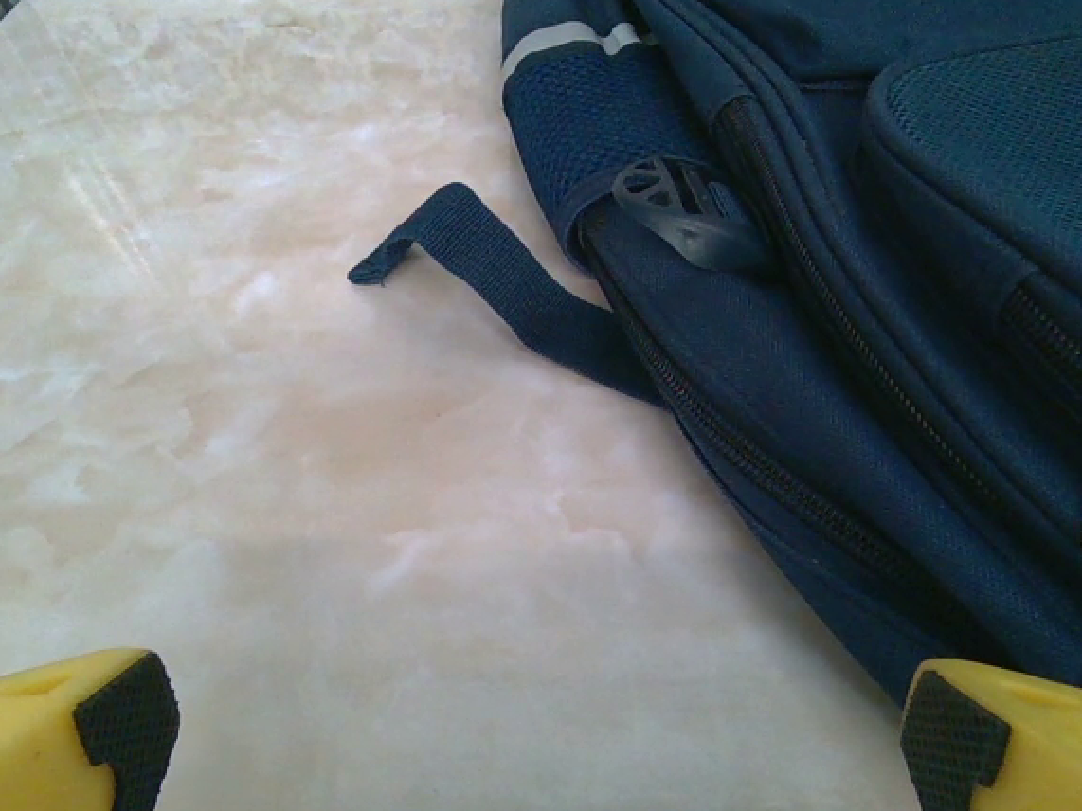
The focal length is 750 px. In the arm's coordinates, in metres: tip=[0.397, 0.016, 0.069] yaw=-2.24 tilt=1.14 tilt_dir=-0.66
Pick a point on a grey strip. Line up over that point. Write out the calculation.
Grey strip: pixel (573, 31)
Going straight down, the gripper lands at: (541, 800)
Error right in the image: about 0.010 m
Error up in the image: about 0.211 m
Image right, in the arm's axes = (cos(yaw), sin(yaw)) = (cos(-2.24), sin(-2.24)) = (-0.620, -0.784)
Image up, in the arm's axes = (-sin(yaw), cos(yaw)) = (0.784, -0.620)
Move = error right * image right + error up * image up = 0.010 * (-0.620, -0.784) + 0.211 * (0.784, -0.620) = (0.159, -0.139) m
Target = tip + move = (0.397, 0.016) + (0.159, -0.139) = (0.556, -0.123) m
Distance to move = sqrt(0.159^2 + (-0.139)^2) = 0.211 m
Already lined up (within 0.02 m)? 0.211 >= 0.02, so no
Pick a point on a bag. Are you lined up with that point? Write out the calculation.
Bag: pixel (847, 188)
Going straight down, the gripper lands at: (541, 800)
Error right in the image: about 0.068 m
Error up in the image: about 0.110 m
Image right, in the arm's axes = (cos(yaw), sin(yaw)) = (cos(-2.24), sin(-2.24)) = (-0.620, -0.784)
Image up, in the arm's axes = (-sin(yaw), cos(yaw)) = (0.784, -0.620)
Move = error right * image right + error up * image up = 0.068 * (-0.620, -0.784) + 0.110 * (0.784, -0.620) = (0.044, -0.122) m
Target = tip + move = (0.397, 0.016) + (0.044, -0.122) = (0.441, -0.106) m
Distance to move = sqrt(0.044^2 + (-0.122)^2) = 0.130 m
Lined up (within 0.02 m)? 0.130 >= 0.02, so no
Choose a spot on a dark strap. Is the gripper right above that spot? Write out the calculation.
Dark strap: pixel (577, 334)
Going straight down, the gripper lands at: (541, 800)
Error right in the image: about 0.010 m
Error up in the image: about 0.110 m
Image right, in the arm's axes = (cos(yaw), sin(yaw)) = (cos(-2.24), sin(-2.24)) = (-0.620, -0.784)
Image up, in the arm's axes = (-sin(yaw), cos(yaw)) = (0.784, -0.620)
Move = error right * image right + error up * image up = 0.010 * (-0.620, -0.784) + 0.110 * (0.784, -0.620) = (0.080, -0.076) m
Target = tip + move = (0.397, 0.016) + (0.080, -0.076) = (0.477, -0.060) m
Distance to move = sqrt(0.080^2 + (-0.076)^2) = 0.110 m
Lined up (within 0.02 m)? 0.110 >= 0.02, so no
